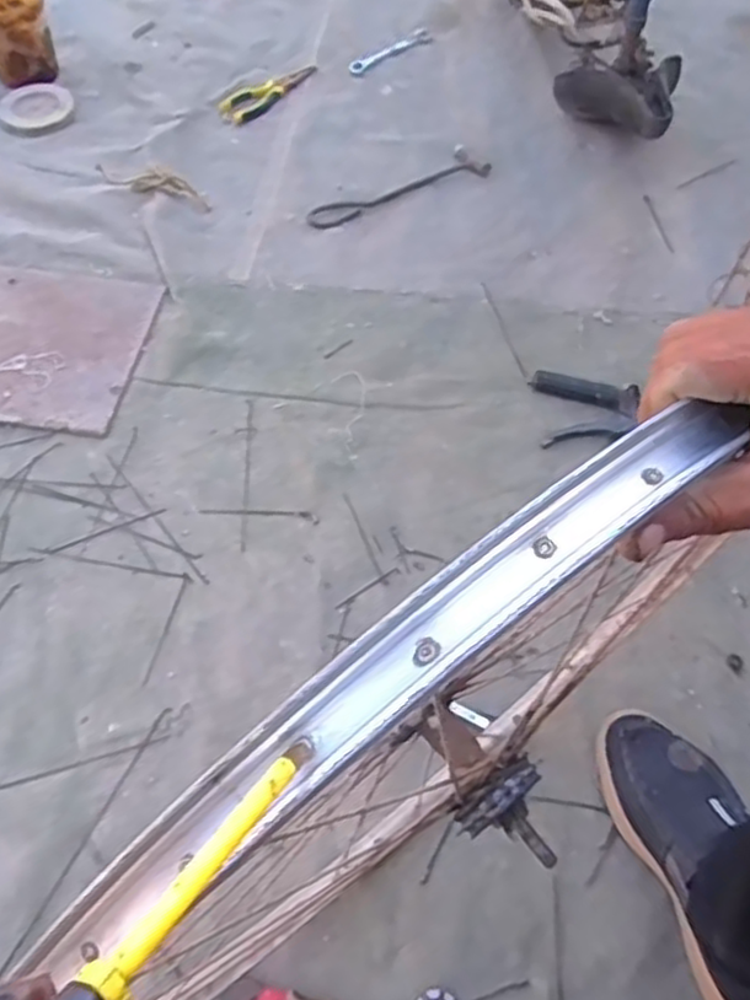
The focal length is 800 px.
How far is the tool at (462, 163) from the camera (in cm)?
124.8
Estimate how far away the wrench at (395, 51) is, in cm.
149.2
